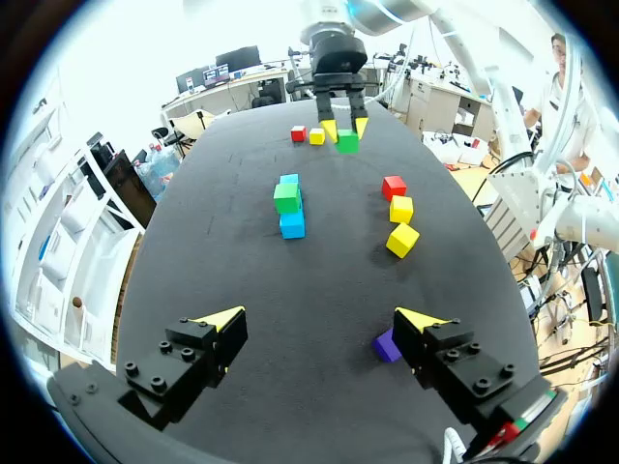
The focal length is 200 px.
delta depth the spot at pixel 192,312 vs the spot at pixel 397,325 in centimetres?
12.8 centimeters
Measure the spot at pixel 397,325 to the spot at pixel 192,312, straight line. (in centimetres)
25.6 centimeters
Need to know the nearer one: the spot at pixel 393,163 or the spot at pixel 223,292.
The spot at pixel 223,292
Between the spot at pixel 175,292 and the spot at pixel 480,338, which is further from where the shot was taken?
The spot at pixel 175,292
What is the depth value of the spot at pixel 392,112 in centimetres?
229.0 centimeters
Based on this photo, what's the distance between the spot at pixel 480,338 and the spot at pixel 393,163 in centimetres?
36.6 centimeters
